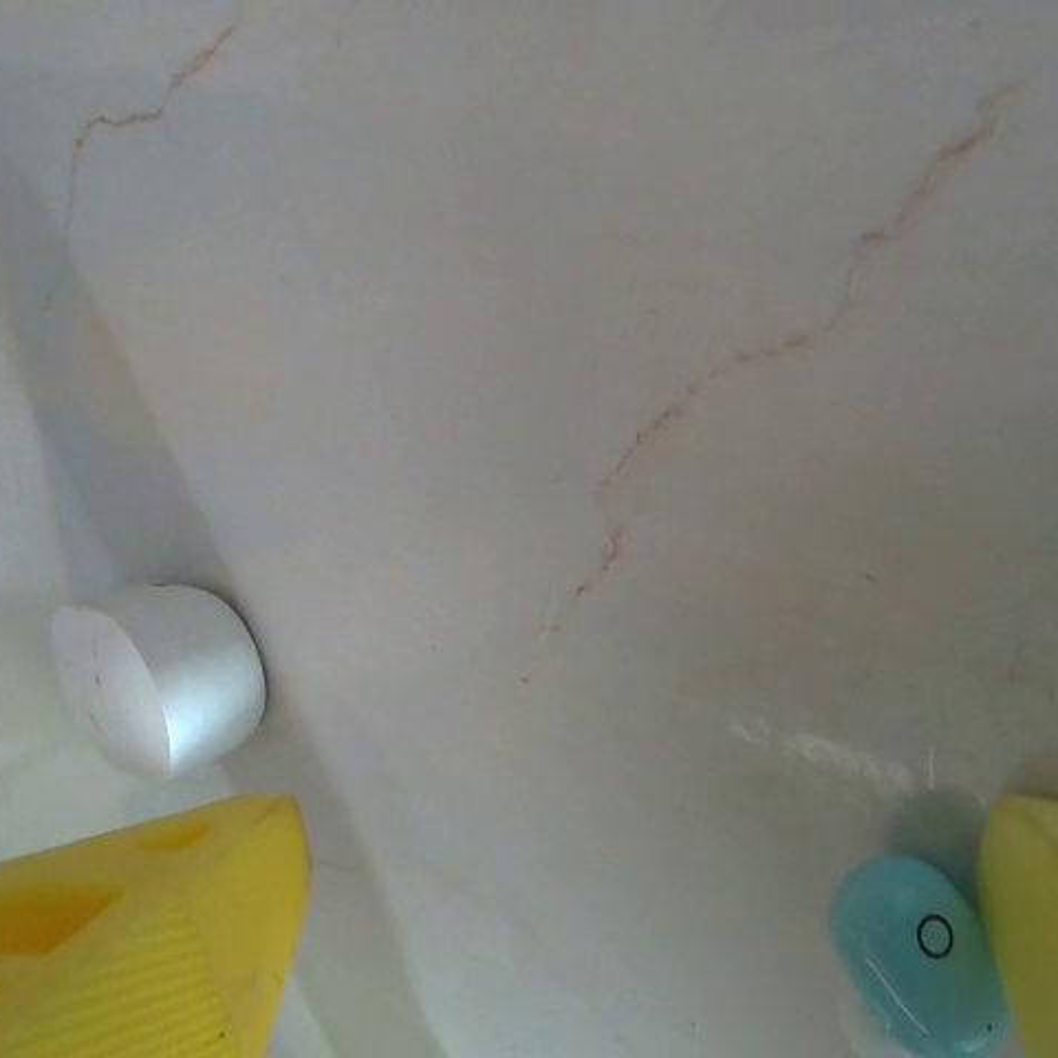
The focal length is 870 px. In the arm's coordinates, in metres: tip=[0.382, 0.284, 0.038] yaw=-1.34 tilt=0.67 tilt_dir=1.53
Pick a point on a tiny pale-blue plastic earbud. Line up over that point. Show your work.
Tiny pale-blue plastic earbud: pixel (909, 937)
Spot straight below the gripper: (752, 750)
Gap right in the image ≈ 0.026 m
Gap up in the image ≈ -0.006 m
Image right, in the arm's axes = (cos(yaw), sin(yaw)) = (cos(-1.34), sin(-1.34)) = (0.229, -0.973)
Image up, in the arm's axes = (-sin(yaw), cos(yaw)) = (0.973, 0.229)
Move = gap right × image right + gap up × image up = 0.026 × (0.229, -0.973) + (-0.006) × (0.973, 0.229) = (0.000, -0.027) m
Goal = tip + move = (0.382, 0.284) + (0.000, -0.027) = (0.382, 0.257) m
Length of the move = √(0.000² + (-0.027)²) = 0.027 m
Already lined up (within 0.02 m)? 0.027 ≥ 0.02, so no
